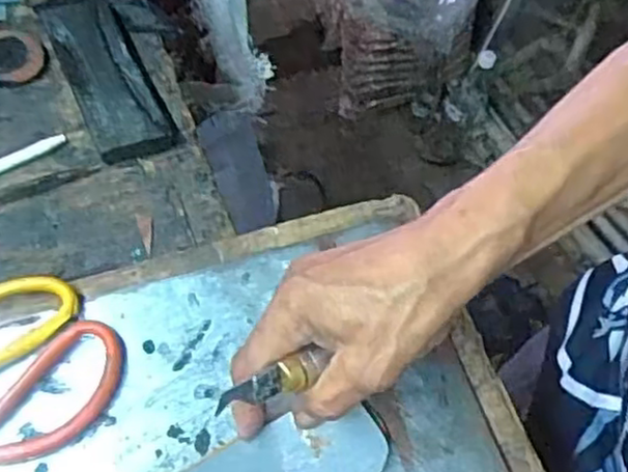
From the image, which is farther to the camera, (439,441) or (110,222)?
(110,222)

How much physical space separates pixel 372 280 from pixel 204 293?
0.426 ft

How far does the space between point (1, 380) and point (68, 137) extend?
193mm

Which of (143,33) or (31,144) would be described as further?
(143,33)

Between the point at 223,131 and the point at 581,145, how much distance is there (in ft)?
2.606

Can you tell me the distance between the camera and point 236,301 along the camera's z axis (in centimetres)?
42.4

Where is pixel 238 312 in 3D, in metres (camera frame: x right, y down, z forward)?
(-0.043, 0.044, 0.421)

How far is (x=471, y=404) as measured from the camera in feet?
1.301

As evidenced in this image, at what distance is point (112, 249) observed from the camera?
0.477m

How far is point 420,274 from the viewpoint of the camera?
32.5 cm

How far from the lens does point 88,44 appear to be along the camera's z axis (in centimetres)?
56.5

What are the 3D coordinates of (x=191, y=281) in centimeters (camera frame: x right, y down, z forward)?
(-7.1, 2.7, 42.9)

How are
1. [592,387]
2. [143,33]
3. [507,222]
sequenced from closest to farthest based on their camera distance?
[507,222] < [592,387] < [143,33]

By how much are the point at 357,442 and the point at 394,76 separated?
54.06 inches

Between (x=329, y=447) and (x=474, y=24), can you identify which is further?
(x=474, y=24)

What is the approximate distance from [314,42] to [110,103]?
1481mm

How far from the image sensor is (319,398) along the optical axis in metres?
0.350

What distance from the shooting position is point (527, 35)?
1792mm

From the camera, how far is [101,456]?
38.2 cm

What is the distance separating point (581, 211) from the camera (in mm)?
342

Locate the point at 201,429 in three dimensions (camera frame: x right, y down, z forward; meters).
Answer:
(-0.060, 0.103, 0.390)

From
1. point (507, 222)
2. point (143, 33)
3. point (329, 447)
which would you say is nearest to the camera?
point (507, 222)

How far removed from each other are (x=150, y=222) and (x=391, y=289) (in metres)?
0.219
